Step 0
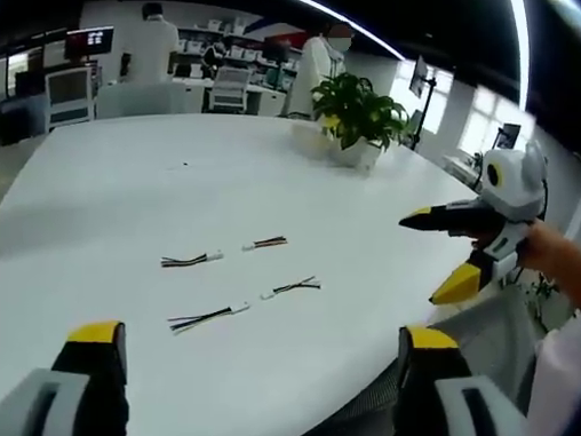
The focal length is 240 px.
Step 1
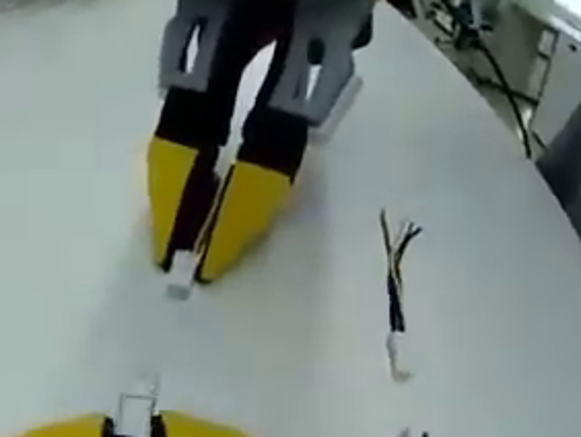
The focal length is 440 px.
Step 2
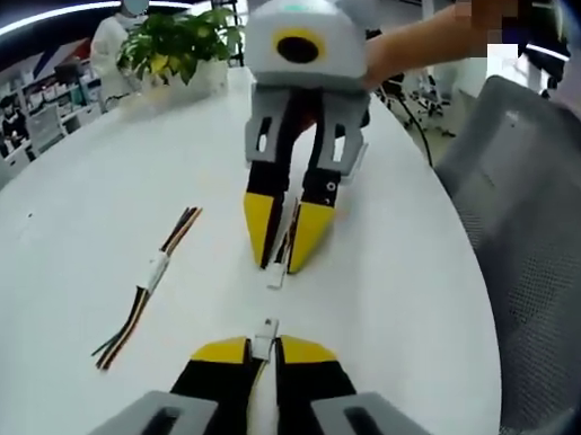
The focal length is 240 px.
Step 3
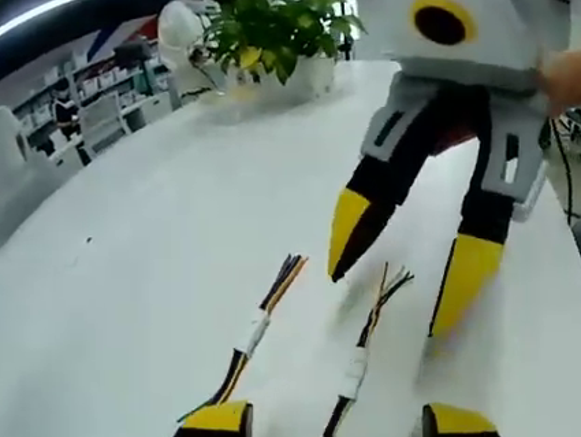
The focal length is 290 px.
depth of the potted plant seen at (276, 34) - 0.561 metres
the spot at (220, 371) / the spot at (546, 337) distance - 0.225 metres
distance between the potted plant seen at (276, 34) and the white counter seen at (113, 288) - 0.585 metres
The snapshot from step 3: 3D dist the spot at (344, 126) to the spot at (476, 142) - 0.228 metres
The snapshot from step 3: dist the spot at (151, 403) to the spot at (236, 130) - 0.527 metres
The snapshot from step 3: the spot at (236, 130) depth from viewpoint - 0.582 metres
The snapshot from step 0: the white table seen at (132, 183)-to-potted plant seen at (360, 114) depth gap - 0.293 metres
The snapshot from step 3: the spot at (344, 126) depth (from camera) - 0.491 metres
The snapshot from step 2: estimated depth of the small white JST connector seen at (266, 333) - 0.120 metres
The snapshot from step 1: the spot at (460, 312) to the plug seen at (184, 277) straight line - 0.123 metres
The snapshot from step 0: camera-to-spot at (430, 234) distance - 0.590 metres
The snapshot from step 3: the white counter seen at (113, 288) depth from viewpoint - 0.253 metres
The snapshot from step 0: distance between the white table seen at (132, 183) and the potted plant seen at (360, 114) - 0.690 metres
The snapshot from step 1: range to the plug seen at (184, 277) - 0.160 metres
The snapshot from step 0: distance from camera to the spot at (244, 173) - 0.585 metres
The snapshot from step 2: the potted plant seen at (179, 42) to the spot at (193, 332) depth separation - 0.335 metres
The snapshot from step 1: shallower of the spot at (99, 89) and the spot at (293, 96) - the spot at (293, 96)
